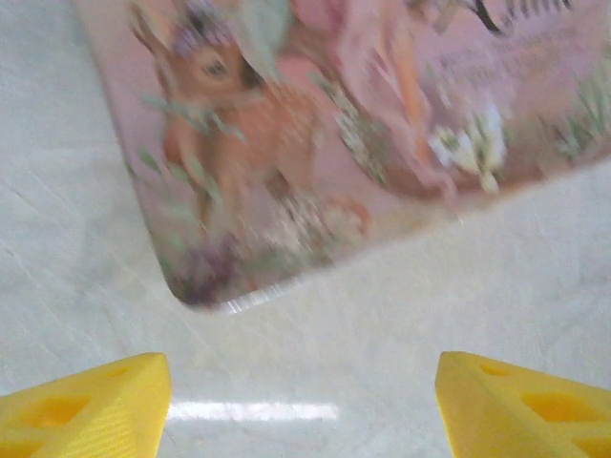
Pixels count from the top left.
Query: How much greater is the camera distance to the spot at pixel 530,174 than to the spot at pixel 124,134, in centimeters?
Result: Roughly 6.0 cm farther from the camera.
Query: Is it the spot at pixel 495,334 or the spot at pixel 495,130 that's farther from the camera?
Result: The spot at pixel 495,334.
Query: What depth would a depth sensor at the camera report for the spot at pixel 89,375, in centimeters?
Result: 7.8 cm from the camera.
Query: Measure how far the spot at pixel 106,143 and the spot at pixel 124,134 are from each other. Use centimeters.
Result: About 8.7 cm, straight-line.
